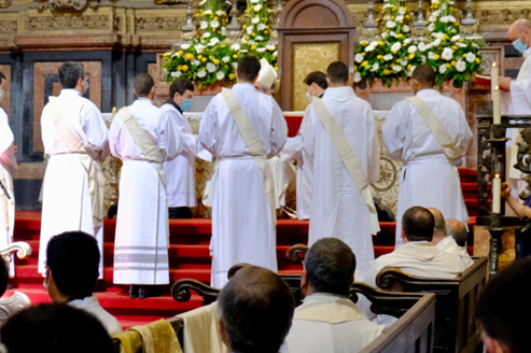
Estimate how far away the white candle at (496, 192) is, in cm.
638.3
